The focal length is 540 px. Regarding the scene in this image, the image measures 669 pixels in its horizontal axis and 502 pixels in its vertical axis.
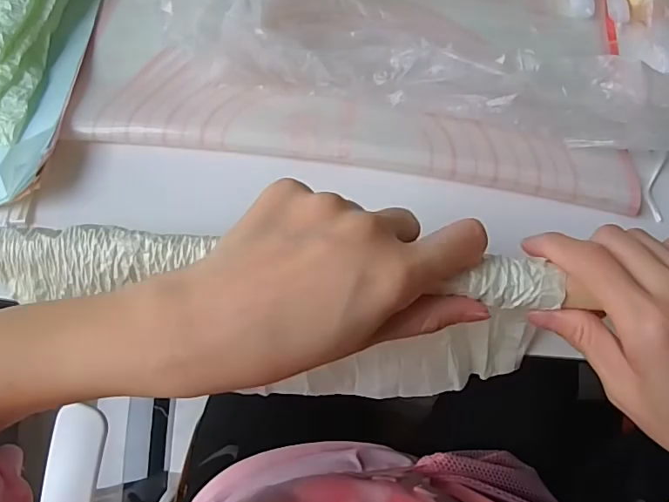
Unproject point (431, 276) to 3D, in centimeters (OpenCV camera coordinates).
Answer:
(3.6, 1.0, 19.9)

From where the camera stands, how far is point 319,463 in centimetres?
45.1

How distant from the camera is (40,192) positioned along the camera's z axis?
317 millimetres

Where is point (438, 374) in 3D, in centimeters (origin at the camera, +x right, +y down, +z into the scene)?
(5.5, 6.5, 27.5)

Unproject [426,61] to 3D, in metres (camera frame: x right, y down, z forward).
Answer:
(0.054, -0.114, 0.305)

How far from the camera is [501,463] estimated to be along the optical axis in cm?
45.6

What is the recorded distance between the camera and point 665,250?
0.207 meters

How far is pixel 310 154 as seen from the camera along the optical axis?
315 mm

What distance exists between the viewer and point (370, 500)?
344 mm

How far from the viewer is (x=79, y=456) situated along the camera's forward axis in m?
0.401

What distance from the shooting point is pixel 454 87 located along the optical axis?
30.9 cm

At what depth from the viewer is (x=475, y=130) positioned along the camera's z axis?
1.062ft
